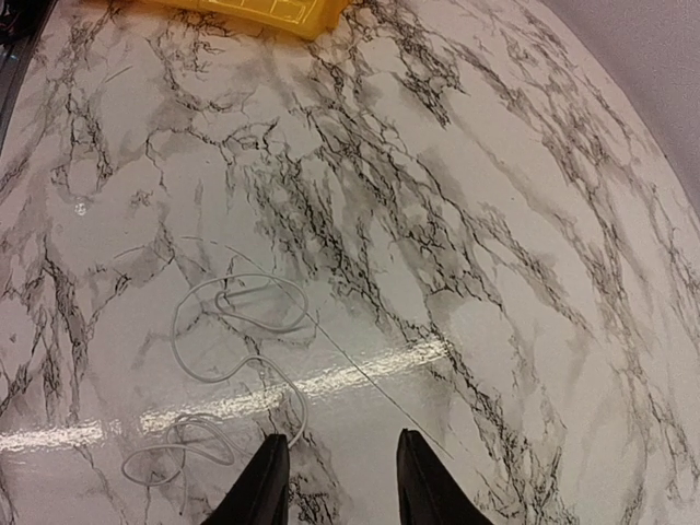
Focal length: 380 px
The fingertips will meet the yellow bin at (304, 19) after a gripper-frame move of 0.030 m to the left, 0.149 m up and 0.266 m forward.
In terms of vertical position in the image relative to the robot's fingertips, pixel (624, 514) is further down.
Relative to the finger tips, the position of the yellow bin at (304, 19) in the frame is higher.
